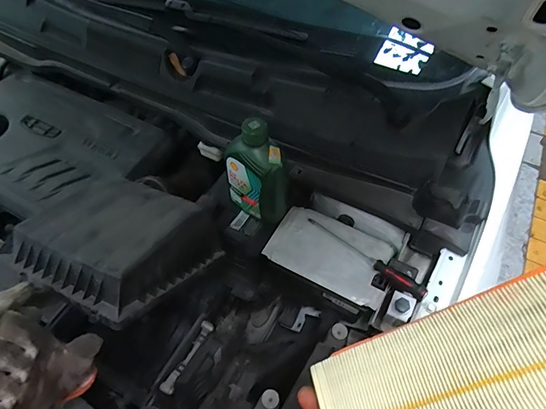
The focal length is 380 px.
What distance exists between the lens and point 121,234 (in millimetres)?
549

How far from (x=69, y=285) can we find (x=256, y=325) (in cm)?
52.5

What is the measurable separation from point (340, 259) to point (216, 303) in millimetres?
258

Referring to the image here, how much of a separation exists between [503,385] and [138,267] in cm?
41.8

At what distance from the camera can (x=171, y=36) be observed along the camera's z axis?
2.791 ft

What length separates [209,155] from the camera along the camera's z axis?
853 mm

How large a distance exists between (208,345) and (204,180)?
410 mm

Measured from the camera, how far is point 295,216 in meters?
0.737

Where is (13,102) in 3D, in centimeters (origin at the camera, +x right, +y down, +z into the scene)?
(-64.9, -25.7, 94.2)

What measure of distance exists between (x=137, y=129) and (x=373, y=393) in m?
0.761

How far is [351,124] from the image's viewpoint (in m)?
0.736

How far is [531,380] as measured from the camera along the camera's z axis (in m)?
0.248

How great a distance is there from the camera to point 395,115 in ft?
2.358

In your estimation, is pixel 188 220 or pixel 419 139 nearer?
pixel 188 220

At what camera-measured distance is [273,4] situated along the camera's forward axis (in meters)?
0.879

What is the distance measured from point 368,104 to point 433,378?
0.551 metres

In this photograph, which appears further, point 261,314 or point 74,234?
point 261,314

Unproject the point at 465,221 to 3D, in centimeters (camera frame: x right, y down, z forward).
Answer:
(34.7, 3.0, 67.9)

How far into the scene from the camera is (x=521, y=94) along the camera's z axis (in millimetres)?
589

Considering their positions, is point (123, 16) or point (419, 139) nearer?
point (419, 139)

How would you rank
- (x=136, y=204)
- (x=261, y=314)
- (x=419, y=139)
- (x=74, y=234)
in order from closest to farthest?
(x=74, y=234) → (x=136, y=204) → (x=419, y=139) → (x=261, y=314)

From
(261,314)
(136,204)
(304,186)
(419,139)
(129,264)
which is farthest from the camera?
(261,314)

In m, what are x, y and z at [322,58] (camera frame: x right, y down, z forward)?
(0.106, -0.313, 0.807)
